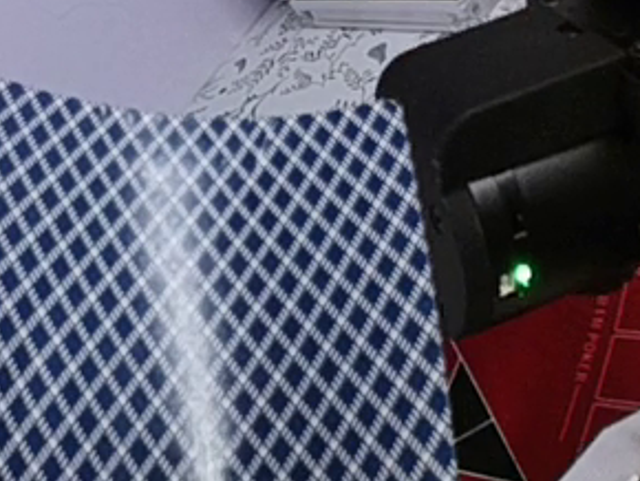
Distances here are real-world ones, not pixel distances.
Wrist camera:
Q: how far apart the spot at 25,71 and the spot at 577,437
A: Measured point to point, the spot at 25,71 and the spot at 577,437 are 20 in apart.
Q: Tell me the distance from the viewpoint to the spot at 577,437.
A: The spot at 577,437 appears at a camera distance of 13 in.
Q: Camera-to-spot at 270,358 range?
A: From where the picture was taken, the spot at 270,358 is about 3 in away.
Q: How much distance separates the camera from the spot at 420,25?
A: The scene depth at the spot at 420,25 is 24 in.
Q: how far is it the spot at 420,25 to the spot at 614,367
A: The distance from the spot at 420,25 to the spot at 614,367 is 14 in.
Q: Out of the spot at 93,420 and the spot at 25,71, which is closer in?
A: For the spot at 93,420 versus the spot at 25,71, closer to the camera is the spot at 93,420.
